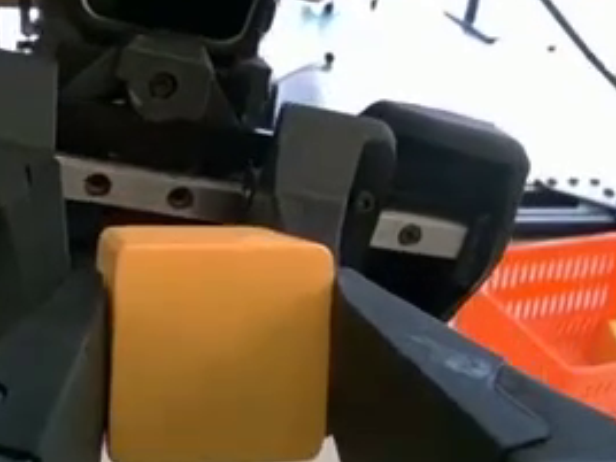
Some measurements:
- Of point (129,3) and point (607,162), which one is farther from the camera?
= point (607,162)
- Work out which of point (5,231) and point (251,440) is closer to the camera.
= point (251,440)
- Quick one: depth of point (460,122)? Answer in cm.
= 19.2
